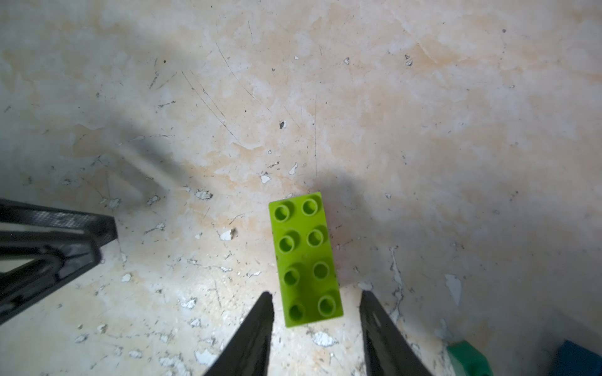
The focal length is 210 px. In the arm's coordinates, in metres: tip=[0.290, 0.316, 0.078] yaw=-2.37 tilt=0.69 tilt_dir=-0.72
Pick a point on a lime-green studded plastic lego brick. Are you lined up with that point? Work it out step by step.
Lime-green studded plastic lego brick: at (304, 257)
Going straight down, the gripper lands at: (313, 295)
Offset right in the picture ≈ -0.004 m
Offset up in the picture ≈ 0.017 m
Picture right, in the arm's axes = (cos(yaw), sin(yaw)) = (cos(-2.37), sin(-2.37)) = (-0.717, -0.697)
Picture up, in the arm's axes = (-sin(yaw), cos(yaw)) = (0.697, -0.717)
Move = offset right × picture right + offset up × picture up = -0.004 × (-0.717, -0.697) + 0.017 × (0.697, -0.717) = (0.015, -0.009) m
Target = tip + move = (0.290, 0.316) + (0.015, -0.009) = (0.305, 0.307) m
Distance to move = √(0.015² + (-0.009)²) = 0.017 m
Lined up (within 0.02 m)? 0.017 < 0.02, so yes
